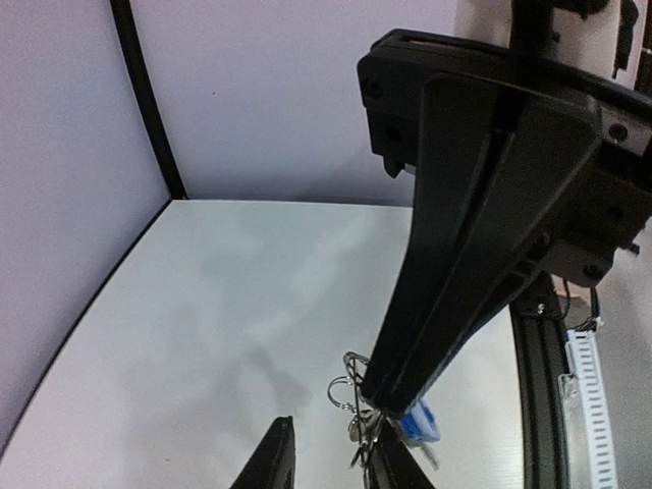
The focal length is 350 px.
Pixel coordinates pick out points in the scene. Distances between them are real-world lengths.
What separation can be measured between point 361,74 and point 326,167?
0.62m

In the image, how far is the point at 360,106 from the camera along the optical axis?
60.7cm

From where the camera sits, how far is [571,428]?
1.010ft

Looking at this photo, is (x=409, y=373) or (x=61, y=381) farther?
(x=61, y=381)

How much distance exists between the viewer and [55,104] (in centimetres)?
44.9

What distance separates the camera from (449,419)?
35.6 cm

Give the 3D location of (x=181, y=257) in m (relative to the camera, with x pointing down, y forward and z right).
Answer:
(0.019, 0.624, -0.259)

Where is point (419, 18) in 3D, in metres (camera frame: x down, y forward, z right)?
(-0.374, 0.475, 0.163)

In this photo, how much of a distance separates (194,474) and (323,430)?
6.42 inches

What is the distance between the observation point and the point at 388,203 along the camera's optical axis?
2.401 ft

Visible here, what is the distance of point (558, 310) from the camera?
0.43 metres

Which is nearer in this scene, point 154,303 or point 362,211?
point 154,303

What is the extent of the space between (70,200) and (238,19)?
0.45 metres

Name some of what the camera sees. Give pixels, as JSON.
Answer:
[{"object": "small wire clips", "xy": [351, 385]}]

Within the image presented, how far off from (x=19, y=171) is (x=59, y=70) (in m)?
0.19

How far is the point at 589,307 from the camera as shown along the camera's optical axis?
16.90 inches

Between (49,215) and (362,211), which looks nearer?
(49,215)

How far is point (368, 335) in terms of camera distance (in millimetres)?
458
